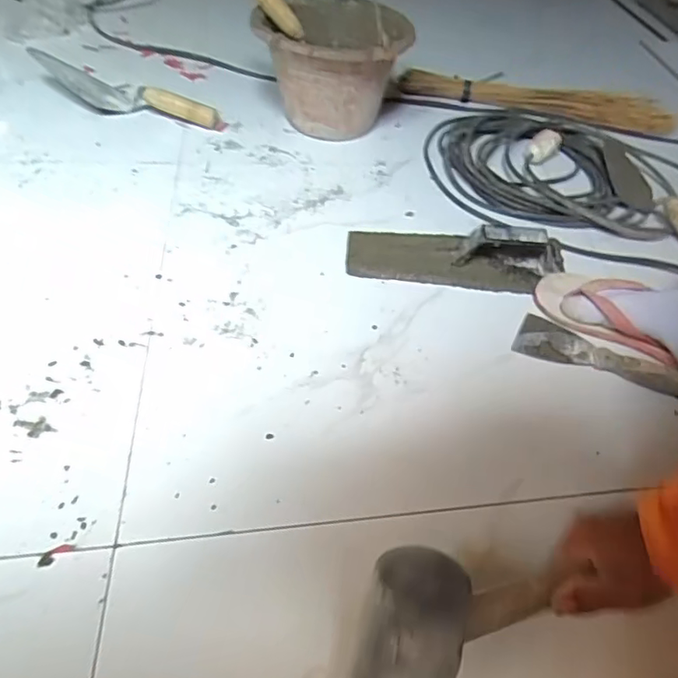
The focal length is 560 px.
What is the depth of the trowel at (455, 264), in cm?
74.3
